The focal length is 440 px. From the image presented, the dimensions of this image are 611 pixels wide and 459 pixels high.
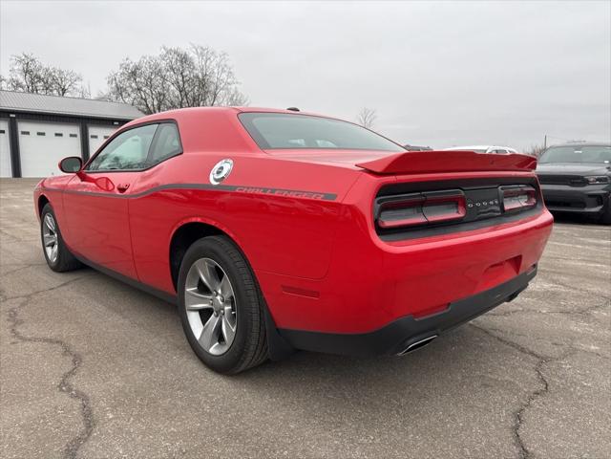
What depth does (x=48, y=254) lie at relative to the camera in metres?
4.66

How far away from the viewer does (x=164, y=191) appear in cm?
262

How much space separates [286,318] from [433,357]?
114 centimetres

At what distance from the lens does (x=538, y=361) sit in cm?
262

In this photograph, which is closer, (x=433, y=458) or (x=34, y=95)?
(x=433, y=458)

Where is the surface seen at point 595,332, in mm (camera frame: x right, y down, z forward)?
(2038, 722, 3066)

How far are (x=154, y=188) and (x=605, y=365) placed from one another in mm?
2925

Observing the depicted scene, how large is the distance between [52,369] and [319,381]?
1.50 m

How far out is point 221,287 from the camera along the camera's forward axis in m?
2.39

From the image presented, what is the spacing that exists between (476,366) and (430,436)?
792 mm

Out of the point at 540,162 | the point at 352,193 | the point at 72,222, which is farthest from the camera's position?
the point at 540,162

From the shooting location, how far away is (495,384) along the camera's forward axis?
7.70 ft

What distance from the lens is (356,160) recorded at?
208 cm

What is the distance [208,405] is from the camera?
2119mm

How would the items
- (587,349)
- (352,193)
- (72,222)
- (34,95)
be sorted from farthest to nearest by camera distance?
(34,95) > (72,222) > (587,349) > (352,193)

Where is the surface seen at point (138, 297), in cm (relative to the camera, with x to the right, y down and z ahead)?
(-141, 58, 370)

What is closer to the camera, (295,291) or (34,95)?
(295,291)

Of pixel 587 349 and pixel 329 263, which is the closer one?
pixel 329 263

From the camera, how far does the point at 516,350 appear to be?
9.07 ft

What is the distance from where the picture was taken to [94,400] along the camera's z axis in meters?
2.15

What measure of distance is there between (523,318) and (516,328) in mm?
233

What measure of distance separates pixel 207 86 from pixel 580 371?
46.5 metres

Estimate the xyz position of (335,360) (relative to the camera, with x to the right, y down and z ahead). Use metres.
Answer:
(0.18, 0.78, 2.60)
